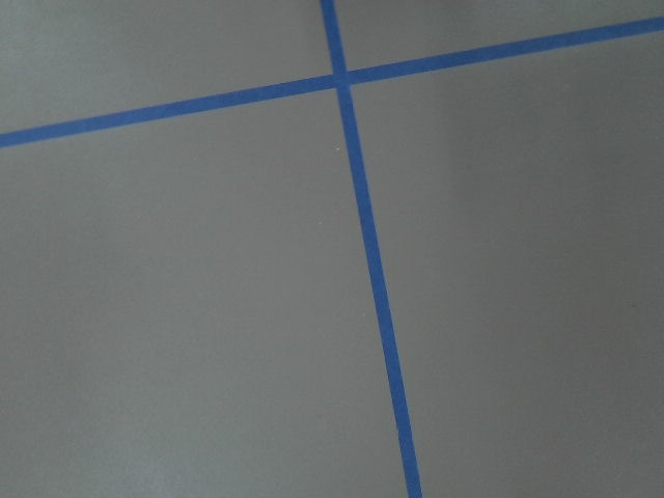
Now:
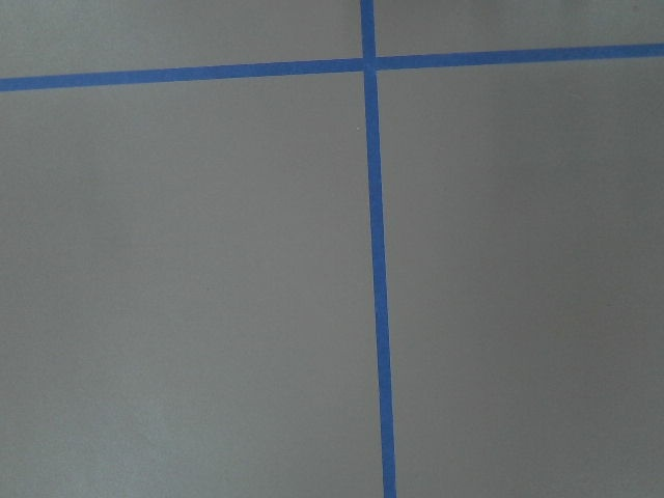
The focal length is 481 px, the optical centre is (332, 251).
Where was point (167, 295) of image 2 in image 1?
[157, 352]
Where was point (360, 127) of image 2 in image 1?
[340, 147]
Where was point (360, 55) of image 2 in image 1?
[330, 72]
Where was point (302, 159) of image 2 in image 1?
[283, 188]
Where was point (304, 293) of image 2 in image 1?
[303, 331]
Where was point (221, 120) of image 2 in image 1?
[192, 159]
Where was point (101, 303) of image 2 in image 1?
[87, 369]
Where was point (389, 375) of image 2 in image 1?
[406, 408]
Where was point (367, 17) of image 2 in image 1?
[333, 31]
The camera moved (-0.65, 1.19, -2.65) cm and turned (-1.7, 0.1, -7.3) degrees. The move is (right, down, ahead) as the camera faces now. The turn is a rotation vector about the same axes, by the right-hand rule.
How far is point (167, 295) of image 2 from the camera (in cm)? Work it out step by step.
In image 1: (157, 352)
Lens distortion: small
Without the rotation = (157, 352) rotated by (1.7, -0.1, 7.3) degrees = (146, 314)
Disparity in x = 146 - 167 = -21 px
Pixels from centre = 146 - 332 = -186 px
Depth = (focal length * move right - pixels from centre * move ahead) / disparity = (481 * (-0.65) - (-186) * (-2.65)) / (-21) = (-312.65 - 492.9) / (-21) = -805.55 / (-21) = 38.4 cm
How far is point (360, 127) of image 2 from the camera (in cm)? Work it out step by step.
In image 1: (340, 147)
Lens distortion: small
Without the rotation = (340, 147) rotated by (1.7, -0.1, 7.3) degrees = (353, 134)
Disparity in x = 353 - 360 = -7 px, too small to triangulate
Depth by eye ~ 37.4 cm
